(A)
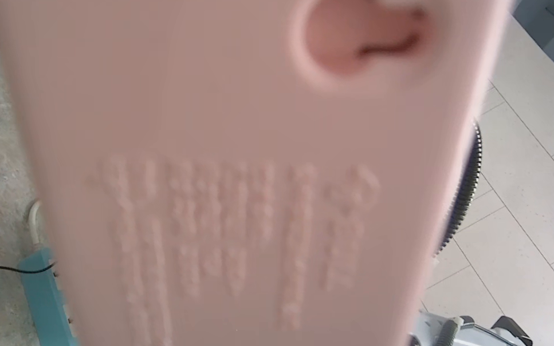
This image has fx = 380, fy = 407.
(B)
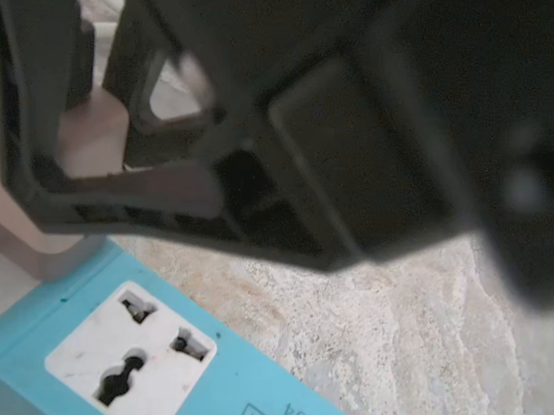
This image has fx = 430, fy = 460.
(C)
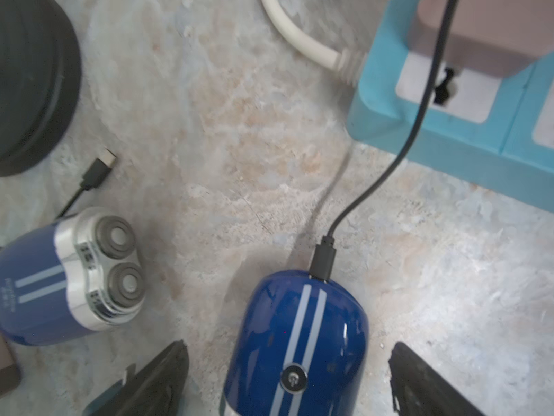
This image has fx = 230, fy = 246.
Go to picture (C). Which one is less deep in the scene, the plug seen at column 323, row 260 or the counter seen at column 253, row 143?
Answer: The plug is in front.
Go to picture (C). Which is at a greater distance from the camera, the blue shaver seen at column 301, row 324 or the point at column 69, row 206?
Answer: My answer is the point at column 69, row 206.
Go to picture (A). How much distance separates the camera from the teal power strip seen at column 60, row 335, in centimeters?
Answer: 37.1 cm.
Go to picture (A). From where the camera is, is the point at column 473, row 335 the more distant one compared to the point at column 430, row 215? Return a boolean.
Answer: true
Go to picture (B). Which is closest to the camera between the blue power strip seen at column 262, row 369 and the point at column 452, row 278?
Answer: It looks like the blue power strip seen at column 262, row 369 is nearer.
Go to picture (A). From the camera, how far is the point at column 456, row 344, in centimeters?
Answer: Its depth is about 35.1 cm.
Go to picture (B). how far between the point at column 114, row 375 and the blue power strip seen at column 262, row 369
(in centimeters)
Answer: Somewhere around 4.2 cm.
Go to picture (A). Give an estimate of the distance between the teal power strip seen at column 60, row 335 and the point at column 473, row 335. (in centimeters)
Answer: Approximately 38.7 cm.
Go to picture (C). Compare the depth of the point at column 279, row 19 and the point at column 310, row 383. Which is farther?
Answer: The point at column 279, row 19 sits farther back.
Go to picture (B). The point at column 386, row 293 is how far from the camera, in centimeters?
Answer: Around 19.7 cm.
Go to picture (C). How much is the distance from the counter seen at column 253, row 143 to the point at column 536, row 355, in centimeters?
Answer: About 15.9 cm.
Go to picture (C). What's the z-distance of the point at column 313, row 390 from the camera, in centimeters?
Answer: It's roughly 8.0 cm from the lens.
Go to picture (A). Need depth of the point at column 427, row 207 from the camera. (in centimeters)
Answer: The point at column 427, row 207 sits about 5.0 cm away.
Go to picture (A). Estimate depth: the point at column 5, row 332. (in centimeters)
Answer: Its depth is about 33.5 cm.
